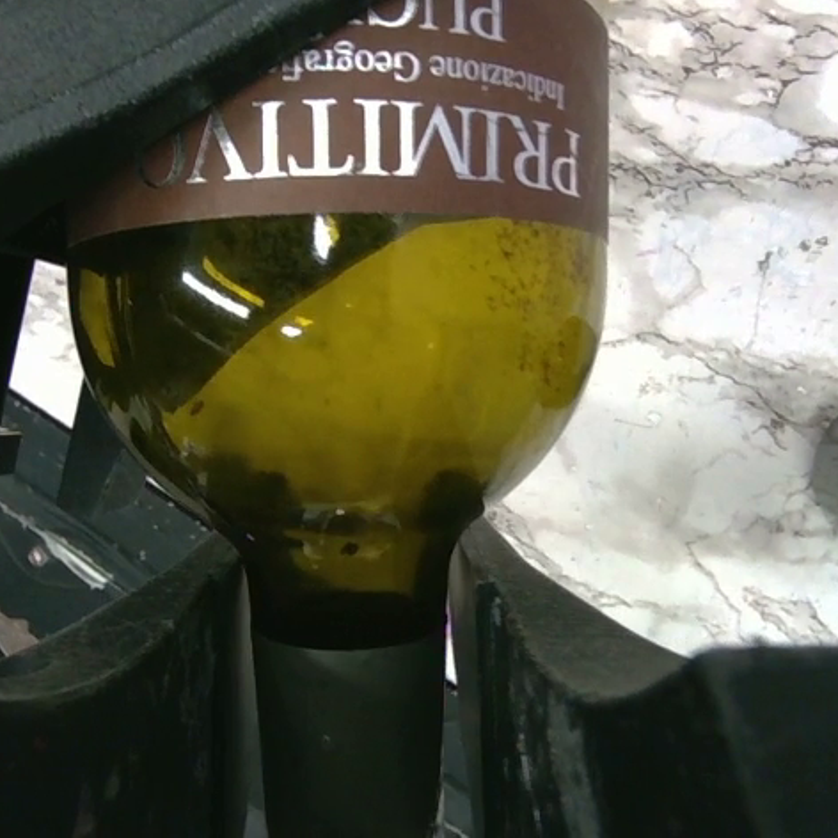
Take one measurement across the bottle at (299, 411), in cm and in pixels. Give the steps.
True span ≈ 6.1 cm
Endpoints: (109, 411), (572, 411)
Span in the image = 572 - 109 = 463 px
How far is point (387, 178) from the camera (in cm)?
8.0
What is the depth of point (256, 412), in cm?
8.9
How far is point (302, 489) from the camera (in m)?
0.095
